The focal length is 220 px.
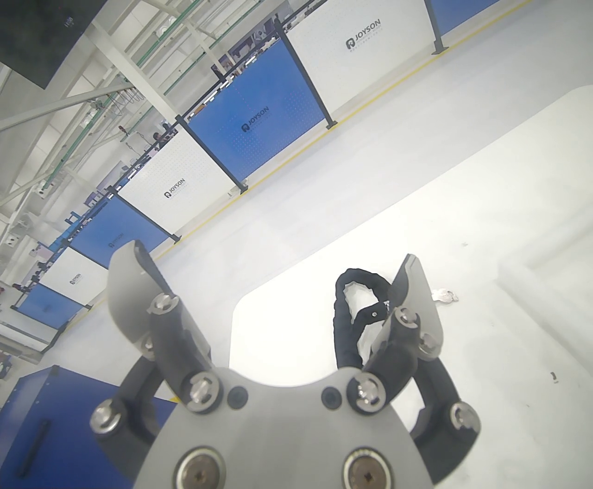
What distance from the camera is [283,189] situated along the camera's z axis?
7.891 feet

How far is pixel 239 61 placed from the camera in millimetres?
2264

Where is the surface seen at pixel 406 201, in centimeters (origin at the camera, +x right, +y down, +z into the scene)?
(26.7, -9.8, 49.6)

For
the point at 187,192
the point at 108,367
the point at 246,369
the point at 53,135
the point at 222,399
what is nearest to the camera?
the point at 222,399

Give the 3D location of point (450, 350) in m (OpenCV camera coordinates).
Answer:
(0.216, 0.141, 0.284)

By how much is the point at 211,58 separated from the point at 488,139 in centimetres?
543.0

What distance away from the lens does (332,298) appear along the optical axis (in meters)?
0.45

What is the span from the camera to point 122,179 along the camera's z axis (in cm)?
290.5

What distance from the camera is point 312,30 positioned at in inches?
82.74

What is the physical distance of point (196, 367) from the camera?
6.9 centimetres

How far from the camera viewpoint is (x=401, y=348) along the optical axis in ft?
0.24

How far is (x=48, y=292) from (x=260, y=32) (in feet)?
20.68

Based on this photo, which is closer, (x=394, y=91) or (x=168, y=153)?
(x=394, y=91)

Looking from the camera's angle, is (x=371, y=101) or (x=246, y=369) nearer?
(x=246, y=369)

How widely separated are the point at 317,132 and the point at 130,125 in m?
4.68

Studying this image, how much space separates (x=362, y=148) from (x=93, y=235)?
3.91 m

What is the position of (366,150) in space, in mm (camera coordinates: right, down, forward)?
(691, -822, 1924)

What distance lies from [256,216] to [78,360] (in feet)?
9.98

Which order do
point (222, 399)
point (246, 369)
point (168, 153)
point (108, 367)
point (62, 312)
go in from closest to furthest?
1. point (222, 399)
2. point (246, 369)
3. point (108, 367)
4. point (168, 153)
5. point (62, 312)

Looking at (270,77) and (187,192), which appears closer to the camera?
(270,77)

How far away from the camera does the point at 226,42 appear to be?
443.2cm

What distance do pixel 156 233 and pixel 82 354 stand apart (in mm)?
1882

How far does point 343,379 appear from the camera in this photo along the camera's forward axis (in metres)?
0.07
